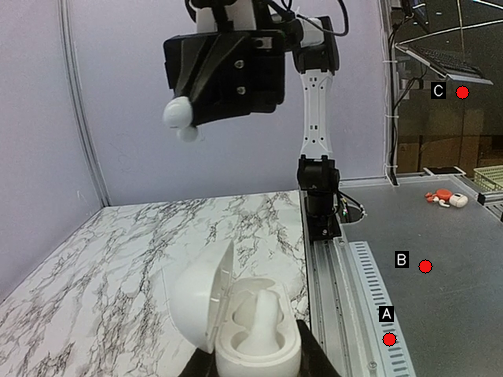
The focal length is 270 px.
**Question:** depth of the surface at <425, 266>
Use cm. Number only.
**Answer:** 39.8

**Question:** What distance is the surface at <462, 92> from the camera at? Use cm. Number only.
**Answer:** 197.7

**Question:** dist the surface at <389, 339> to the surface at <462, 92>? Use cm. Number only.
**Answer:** 280.8

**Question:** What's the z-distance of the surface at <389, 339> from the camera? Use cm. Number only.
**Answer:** 28.9

